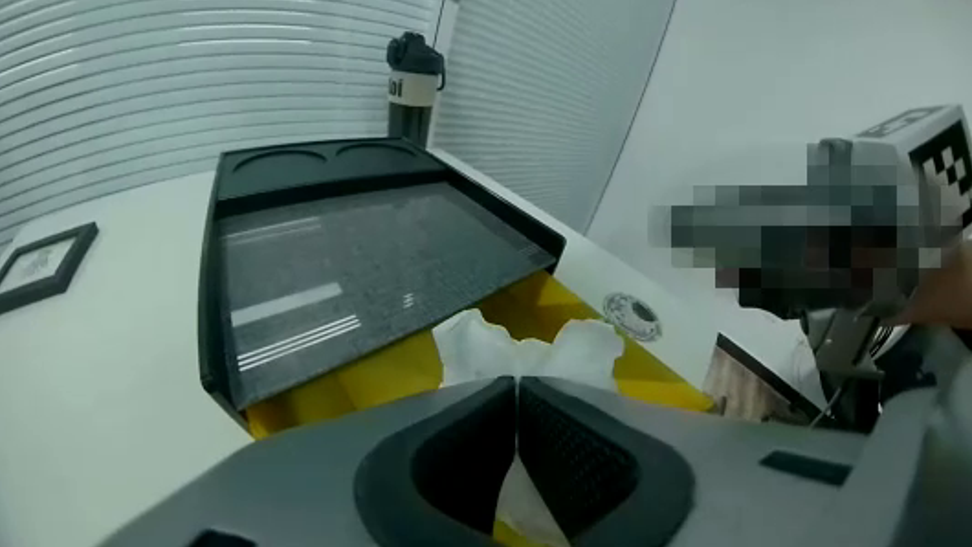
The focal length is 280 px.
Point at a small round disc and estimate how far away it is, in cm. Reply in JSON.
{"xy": [631, 314], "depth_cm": 26.3}
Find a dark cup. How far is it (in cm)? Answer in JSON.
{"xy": [411, 87], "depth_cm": 38.2}
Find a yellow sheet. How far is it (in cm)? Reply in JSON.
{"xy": [556, 314], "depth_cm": 20.1}
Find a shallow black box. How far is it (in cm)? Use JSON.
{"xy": [365, 259], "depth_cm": 14.8}
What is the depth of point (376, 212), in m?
0.191
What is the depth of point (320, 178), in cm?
18.5
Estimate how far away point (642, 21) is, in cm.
84.0
